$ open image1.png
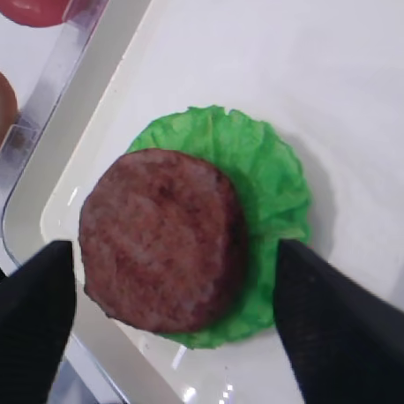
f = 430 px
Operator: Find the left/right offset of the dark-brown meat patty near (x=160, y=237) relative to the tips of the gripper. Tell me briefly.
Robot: Looks like 0.2 in to the left.
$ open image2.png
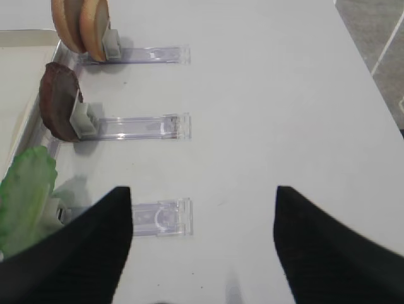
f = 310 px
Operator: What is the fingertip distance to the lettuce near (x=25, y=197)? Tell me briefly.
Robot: I'd put it at 8.0 in.
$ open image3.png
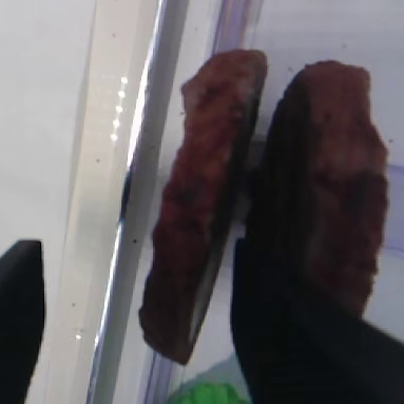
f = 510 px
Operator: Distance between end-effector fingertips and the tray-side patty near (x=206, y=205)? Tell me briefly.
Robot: approx 1.0 in
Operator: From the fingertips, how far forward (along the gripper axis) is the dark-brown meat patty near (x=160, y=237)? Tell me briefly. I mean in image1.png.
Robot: 2.2 in forward.
